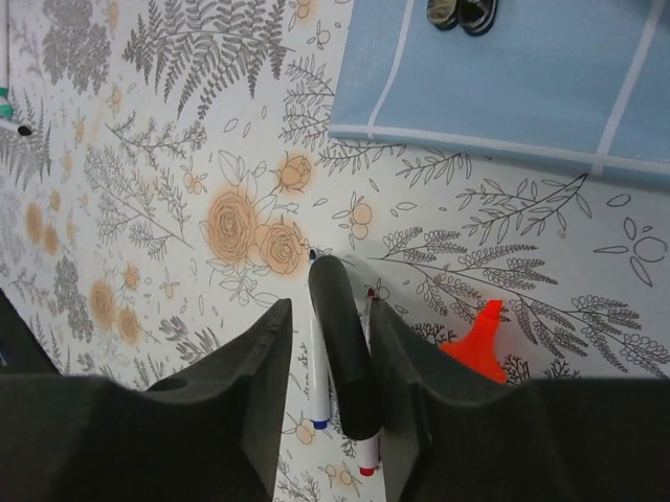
How far to the left or right of where the gripper is pointing is the white pen at (363, 457)?
0.6 inches right
